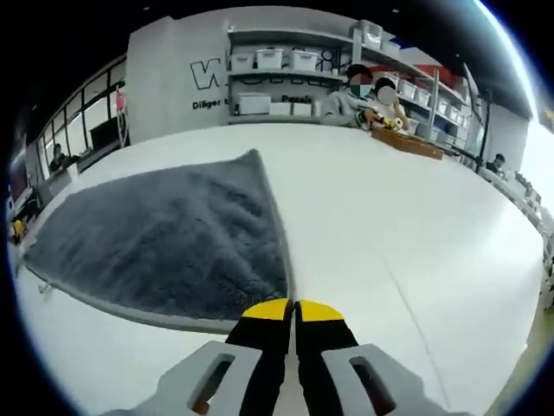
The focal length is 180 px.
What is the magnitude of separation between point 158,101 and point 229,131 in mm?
2315

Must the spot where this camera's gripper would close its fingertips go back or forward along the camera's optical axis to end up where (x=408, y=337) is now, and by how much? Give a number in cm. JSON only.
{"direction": "back", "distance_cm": 3.4}

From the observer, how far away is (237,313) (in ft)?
0.352

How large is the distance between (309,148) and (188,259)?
0.428 metres

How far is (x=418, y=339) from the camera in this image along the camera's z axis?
0.295 ft

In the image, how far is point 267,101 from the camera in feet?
6.253

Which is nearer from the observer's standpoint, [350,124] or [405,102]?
[350,124]

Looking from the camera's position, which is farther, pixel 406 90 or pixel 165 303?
pixel 406 90

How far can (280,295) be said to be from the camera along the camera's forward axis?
0.397 ft

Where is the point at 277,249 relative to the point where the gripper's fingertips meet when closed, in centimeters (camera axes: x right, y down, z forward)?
(-2.0, -2.7, 3.6)

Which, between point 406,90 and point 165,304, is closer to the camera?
point 165,304

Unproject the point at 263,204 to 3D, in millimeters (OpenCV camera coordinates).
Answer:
(-28, -15, 218)

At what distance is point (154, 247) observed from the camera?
151 millimetres

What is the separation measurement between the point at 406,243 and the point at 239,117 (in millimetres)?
2161

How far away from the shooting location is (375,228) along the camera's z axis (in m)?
0.201

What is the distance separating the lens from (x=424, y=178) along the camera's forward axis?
1.210 feet

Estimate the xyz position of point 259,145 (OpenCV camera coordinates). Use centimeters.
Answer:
(-8.0, -20.7, 49.5)

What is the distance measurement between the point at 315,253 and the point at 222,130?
799 mm

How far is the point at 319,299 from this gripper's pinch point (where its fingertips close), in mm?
15

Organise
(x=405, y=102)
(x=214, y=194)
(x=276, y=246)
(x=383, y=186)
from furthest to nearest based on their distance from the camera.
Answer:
(x=405, y=102) > (x=383, y=186) > (x=214, y=194) > (x=276, y=246)

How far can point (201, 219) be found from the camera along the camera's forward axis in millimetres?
190

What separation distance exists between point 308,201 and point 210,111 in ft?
8.691

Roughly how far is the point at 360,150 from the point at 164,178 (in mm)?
535

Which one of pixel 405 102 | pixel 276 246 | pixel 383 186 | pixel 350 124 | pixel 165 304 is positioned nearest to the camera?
pixel 165 304

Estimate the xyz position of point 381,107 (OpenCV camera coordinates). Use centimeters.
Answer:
(86.2, -100.1, 129.7)

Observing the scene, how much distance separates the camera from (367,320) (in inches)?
4.40

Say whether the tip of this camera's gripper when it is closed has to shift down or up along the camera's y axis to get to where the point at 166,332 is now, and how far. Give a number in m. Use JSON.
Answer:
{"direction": "down", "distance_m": 0.027}
